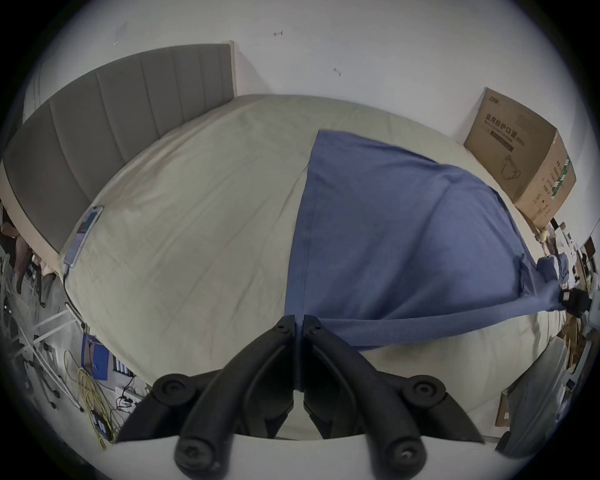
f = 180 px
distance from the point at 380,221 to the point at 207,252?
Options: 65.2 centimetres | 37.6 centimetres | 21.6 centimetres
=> 21.6 centimetres
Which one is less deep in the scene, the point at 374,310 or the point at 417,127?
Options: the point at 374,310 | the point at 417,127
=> the point at 374,310
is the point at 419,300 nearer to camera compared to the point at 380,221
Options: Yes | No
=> Yes
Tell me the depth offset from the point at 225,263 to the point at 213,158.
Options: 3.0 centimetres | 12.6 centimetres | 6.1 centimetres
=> 12.6 centimetres
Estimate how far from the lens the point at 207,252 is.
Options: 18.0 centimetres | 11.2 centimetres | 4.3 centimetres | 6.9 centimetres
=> 18.0 centimetres
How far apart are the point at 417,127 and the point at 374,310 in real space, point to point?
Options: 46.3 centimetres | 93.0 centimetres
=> 93.0 centimetres
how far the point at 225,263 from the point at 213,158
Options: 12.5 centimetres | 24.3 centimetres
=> 24.3 centimetres
